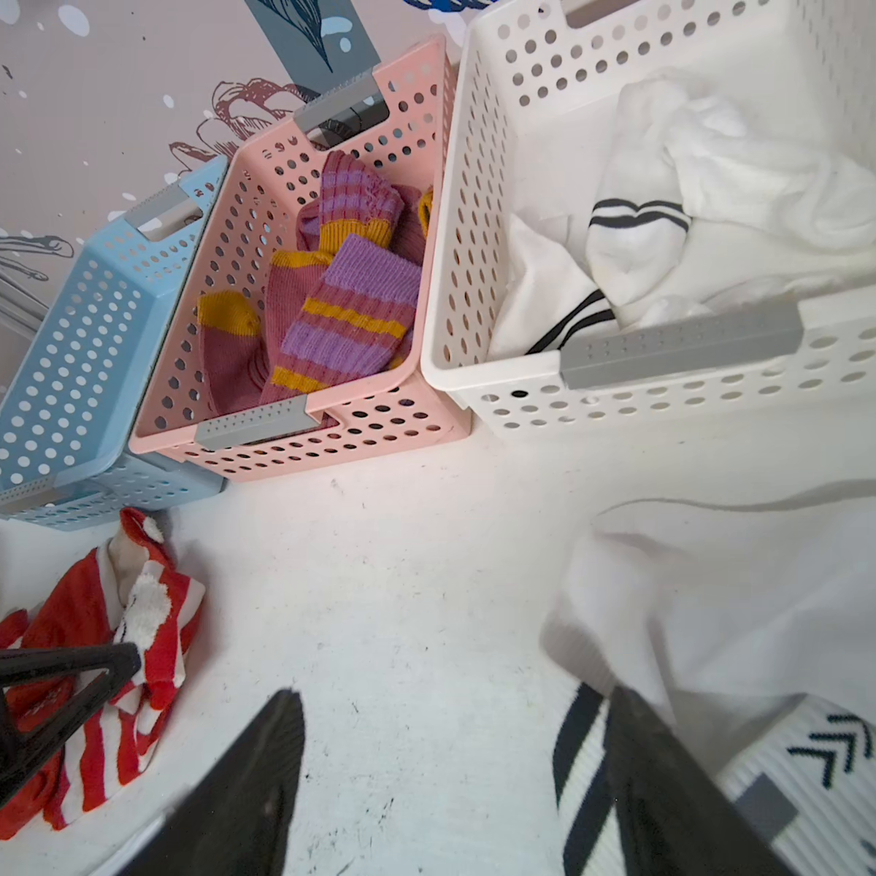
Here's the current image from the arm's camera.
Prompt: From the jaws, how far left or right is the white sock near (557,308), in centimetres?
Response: right 6.0cm

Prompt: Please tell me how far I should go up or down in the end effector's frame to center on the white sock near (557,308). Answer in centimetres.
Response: up 2.0cm

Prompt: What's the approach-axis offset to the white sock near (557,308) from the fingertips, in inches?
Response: 8.9in

